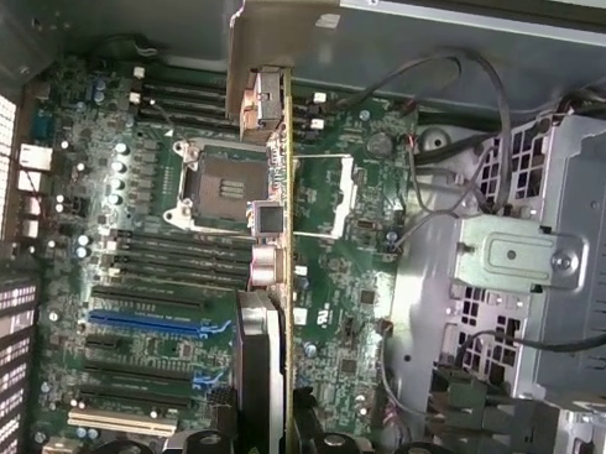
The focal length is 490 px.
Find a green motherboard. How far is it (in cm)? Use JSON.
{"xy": [144, 245], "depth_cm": 39.2}
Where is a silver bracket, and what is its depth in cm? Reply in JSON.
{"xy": [506, 254], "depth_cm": 32.1}
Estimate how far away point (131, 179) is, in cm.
39.1
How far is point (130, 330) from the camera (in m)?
0.40
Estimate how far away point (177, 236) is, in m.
0.39
